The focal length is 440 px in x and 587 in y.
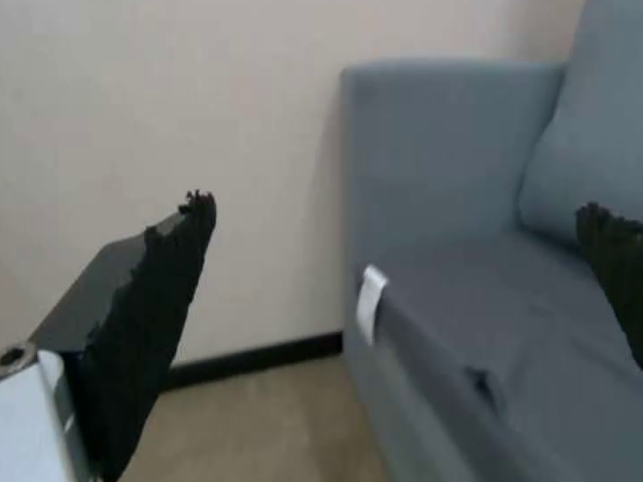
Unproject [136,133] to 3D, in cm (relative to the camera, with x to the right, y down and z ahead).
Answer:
(-39.4, -17.4, 95.5)

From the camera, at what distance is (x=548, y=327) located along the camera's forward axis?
22.90 inches

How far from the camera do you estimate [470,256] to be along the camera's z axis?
82.9 cm

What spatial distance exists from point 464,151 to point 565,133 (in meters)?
0.208

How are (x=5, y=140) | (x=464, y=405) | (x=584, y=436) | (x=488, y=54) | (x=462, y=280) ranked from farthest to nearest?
(x=488, y=54)
(x=5, y=140)
(x=462, y=280)
(x=464, y=405)
(x=584, y=436)

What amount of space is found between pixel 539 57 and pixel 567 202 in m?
0.475

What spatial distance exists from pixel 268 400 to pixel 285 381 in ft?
0.218

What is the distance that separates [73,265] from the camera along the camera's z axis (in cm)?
97.4

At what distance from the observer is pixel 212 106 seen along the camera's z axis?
0.979 m

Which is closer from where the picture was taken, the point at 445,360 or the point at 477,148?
the point at 445,360

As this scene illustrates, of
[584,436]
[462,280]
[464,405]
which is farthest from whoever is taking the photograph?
[462,280]

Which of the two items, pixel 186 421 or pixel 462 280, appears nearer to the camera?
pixel 462 280

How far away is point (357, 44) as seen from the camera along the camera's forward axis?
1.024 meters

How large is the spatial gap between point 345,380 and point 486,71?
25.59 inches

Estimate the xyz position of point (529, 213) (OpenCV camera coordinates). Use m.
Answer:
(0.465, -0.045, 0.926)

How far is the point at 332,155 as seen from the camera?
1.067 metres

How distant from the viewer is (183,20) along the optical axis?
0.931 m

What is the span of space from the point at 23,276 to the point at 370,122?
76.5 centimetres

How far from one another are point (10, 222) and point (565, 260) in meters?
1.103

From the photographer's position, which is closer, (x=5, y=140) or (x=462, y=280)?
(x=462, y=280)

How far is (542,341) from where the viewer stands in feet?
1.812

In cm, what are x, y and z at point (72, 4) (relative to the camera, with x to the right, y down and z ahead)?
(-49.0, -35.3, 88.0)

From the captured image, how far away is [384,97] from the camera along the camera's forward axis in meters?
0.916
